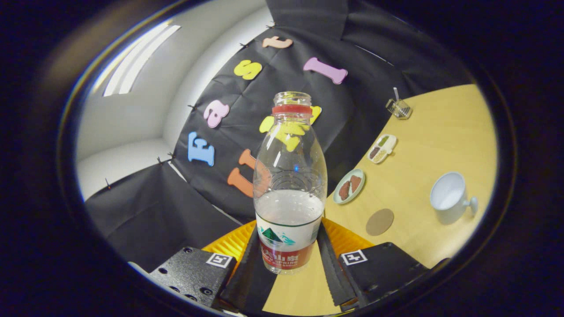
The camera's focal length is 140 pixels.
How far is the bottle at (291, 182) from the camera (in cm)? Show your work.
True size ≈ 5.2 cm
Opposite edges: (253, 182), (327, 182)
Apparent size = 327 - 253 = 74 px
Depth = focal length * true size / apparent size = 140 * 5.2 / 74 = 9.8 cm
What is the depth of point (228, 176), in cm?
99.8
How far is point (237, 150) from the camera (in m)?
0.963
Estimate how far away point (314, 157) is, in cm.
9.4
